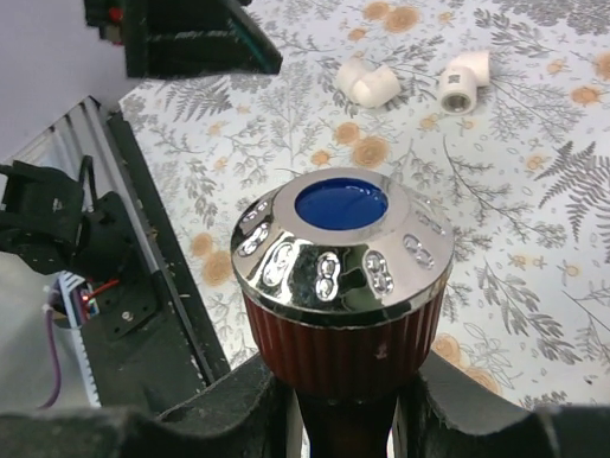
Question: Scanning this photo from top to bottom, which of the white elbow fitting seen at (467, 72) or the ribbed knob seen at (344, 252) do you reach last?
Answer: the ribbed knob

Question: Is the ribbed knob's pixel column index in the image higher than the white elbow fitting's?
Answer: no

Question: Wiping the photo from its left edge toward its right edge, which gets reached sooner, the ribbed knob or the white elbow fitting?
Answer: the ribbed knob

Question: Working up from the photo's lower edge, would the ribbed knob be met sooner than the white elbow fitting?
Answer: yes

